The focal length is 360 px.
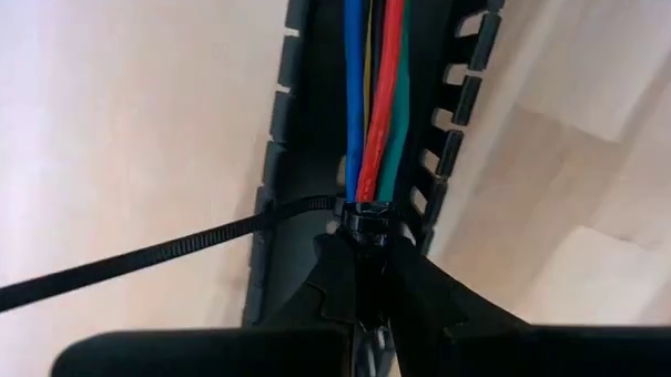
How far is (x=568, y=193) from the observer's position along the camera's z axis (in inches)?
5.69

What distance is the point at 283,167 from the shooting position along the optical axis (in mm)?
144

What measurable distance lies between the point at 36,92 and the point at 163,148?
0.051 metres

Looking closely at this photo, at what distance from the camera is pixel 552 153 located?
0.140 m

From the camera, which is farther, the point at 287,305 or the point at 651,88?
the point at 651,88

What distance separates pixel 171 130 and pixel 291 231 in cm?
6.2

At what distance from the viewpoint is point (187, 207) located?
0.149m

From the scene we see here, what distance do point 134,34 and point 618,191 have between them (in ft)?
0.645

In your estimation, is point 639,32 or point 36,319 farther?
point 36,319

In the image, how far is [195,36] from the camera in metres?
0.130

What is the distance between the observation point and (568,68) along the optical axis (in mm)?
131

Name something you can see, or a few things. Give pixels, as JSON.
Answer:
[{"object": "ziptie", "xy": [148, 261]}]

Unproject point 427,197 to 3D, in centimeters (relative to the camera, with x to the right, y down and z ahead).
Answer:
(3.6, 0.4, 14.1)

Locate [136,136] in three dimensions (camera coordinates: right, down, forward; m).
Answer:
(-0.078, -0.020, 0.141)

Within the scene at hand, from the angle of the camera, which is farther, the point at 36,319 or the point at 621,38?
the point at 36,319

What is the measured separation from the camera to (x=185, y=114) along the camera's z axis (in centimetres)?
13.8

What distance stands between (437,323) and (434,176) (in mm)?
85

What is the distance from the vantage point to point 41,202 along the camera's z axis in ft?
0.491
